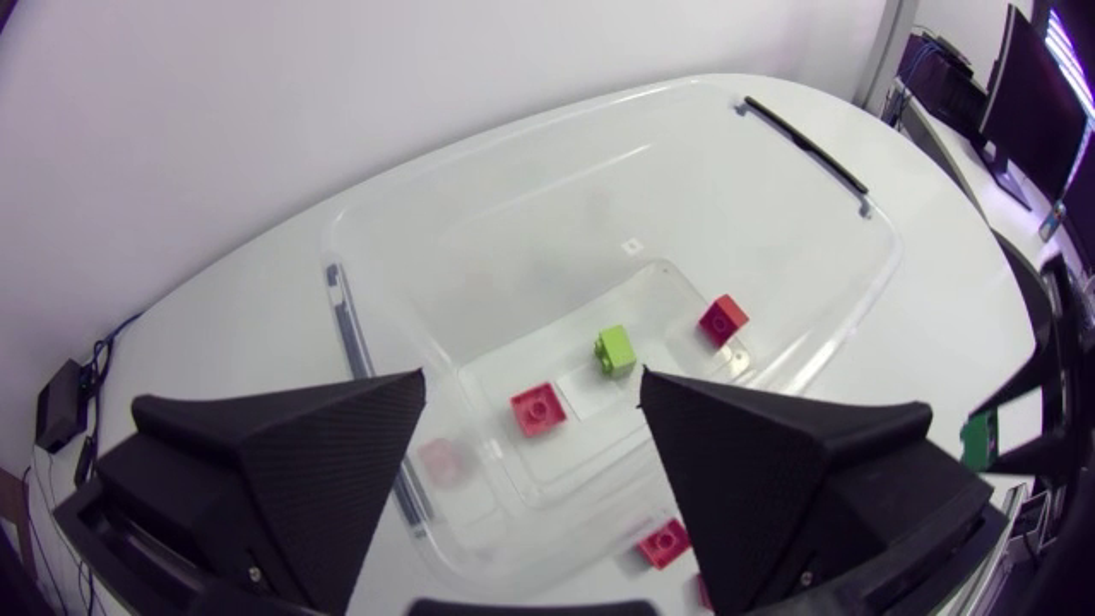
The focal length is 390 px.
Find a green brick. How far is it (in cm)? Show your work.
Position in the image: (613, 351)
Endpoints: (605, 331), (622, 374)
Size in pixels = sqrt((622 - 605)^2 + (374 - 331)^2) = 46 px
Real size ≈ 3.5 cm
Depth = focal length * real size / size in pixels = 390 * 3.5 / 46 = 29.7 cm
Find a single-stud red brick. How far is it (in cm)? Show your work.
Position in the image: (538, 408)
Endpoints: (516, 420), (558, 399)
Size in pixels = sqrt((558 - 516)^2 + (420 - 399)^2) = 47 px
Real size ≈ 3.4 cm
Depth = focal length * real size / size in pixels = 390 * 3.4 / 47 = 28.2 cm
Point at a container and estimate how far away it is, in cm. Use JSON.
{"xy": [637, 204], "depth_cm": 28.7}
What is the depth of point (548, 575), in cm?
9.3
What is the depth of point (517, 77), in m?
0.477
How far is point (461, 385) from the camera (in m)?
0.306
